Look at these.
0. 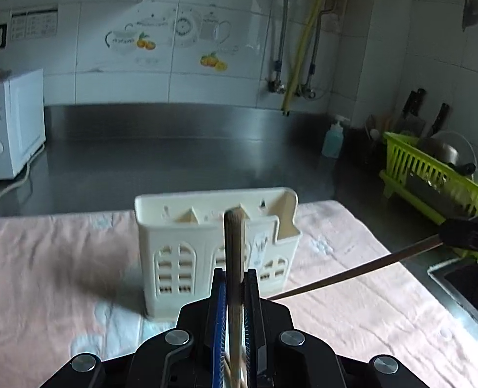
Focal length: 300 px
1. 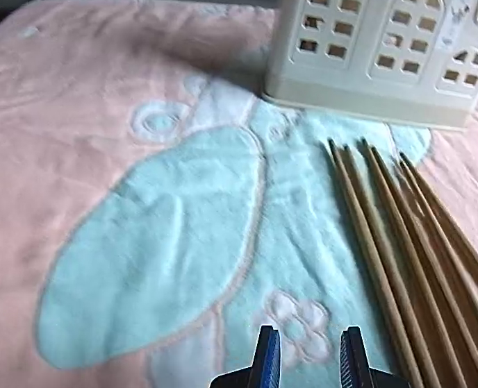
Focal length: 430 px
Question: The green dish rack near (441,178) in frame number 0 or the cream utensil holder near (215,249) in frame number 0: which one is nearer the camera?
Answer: The cream utensil holder

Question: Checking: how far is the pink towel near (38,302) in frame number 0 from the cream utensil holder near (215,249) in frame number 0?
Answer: Roughly 0.255 meters

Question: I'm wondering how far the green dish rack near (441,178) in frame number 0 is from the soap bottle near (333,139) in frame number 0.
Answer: Roughly 0.485 meters

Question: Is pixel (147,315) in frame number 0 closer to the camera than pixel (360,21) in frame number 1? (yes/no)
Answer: No

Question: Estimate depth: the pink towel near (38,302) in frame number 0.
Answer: Roughly 0.319 meters

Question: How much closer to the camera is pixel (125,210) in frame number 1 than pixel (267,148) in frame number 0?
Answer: 0.851 meters

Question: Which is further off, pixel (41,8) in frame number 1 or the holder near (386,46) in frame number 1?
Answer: Pixel (41,8) in frame number 1

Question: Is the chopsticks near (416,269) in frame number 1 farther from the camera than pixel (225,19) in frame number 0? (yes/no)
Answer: No

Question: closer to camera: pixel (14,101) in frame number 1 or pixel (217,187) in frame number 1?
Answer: Pixel (217,187) in frame number 1

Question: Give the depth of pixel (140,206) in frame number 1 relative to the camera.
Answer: Roughly 0.236 meters

